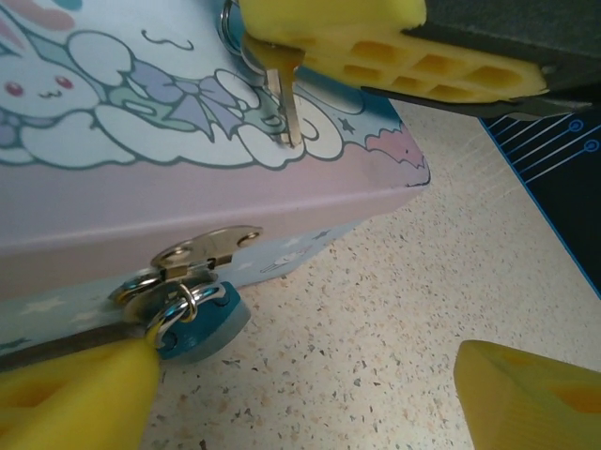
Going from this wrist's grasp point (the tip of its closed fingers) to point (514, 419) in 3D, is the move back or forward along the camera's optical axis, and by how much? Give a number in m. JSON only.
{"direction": "back", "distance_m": 0.025}

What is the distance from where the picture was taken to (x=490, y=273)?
299 millimetres

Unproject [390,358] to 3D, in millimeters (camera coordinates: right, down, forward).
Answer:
(43, 65, 175)

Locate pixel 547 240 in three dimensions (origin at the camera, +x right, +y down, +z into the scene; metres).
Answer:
(0.317, 0.020, 0.464)

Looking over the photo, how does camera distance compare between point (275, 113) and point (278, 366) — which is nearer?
point (275, 113)

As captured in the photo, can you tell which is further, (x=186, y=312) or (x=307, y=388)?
(x=307, y=388)

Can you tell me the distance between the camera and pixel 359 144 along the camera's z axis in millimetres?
96

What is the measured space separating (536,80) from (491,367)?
0.189 ft

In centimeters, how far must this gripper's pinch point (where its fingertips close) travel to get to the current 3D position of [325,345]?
6.5

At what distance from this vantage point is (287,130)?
0.077m

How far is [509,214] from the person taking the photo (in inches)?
16.39

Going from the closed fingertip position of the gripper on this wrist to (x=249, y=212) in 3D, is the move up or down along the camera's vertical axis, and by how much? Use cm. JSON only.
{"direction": "up", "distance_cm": 3.6}

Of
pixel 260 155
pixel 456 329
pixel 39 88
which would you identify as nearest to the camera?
pixel 39 88

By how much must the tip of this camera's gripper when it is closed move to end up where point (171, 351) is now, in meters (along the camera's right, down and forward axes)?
(-0.035, -0.001, 0.003)

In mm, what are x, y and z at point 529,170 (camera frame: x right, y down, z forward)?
(369, -88, 584)

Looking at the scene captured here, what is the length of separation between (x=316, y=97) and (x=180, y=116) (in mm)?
40

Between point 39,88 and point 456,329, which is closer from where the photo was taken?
point 39,88

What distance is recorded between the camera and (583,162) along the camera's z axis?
0.534 metres

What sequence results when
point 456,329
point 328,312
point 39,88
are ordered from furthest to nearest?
point 456,329, point 328,312, point 39,88

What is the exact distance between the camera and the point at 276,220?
0.075 metres

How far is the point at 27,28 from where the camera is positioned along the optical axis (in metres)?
0.055

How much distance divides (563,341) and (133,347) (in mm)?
372

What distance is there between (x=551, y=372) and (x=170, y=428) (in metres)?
0.098

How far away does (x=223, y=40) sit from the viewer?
0.265ft

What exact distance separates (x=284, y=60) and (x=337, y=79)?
0.021 metres

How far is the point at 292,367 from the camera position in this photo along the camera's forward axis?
14.0 cm
